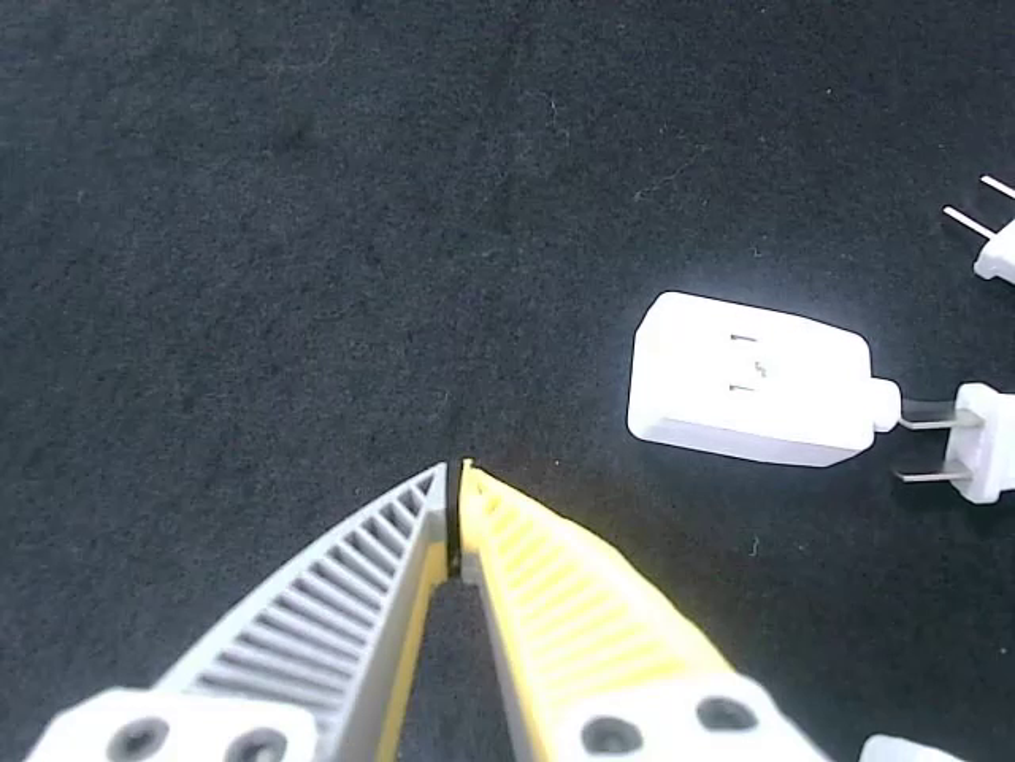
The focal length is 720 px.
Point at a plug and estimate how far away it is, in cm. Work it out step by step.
Pixel: (731, 380)
Edge pixels: (632, 360), (900, 412)
Span in the image = √((900 - 632)² + (412 - 360)²) = 273 px
Real span ≈ 5.8 cm
Depth = focal length · real span / span in the image = 720 · 5.8 / 273 = 15.3 cm
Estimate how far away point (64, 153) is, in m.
0.20
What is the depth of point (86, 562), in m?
0.16
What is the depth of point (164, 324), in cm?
18.3
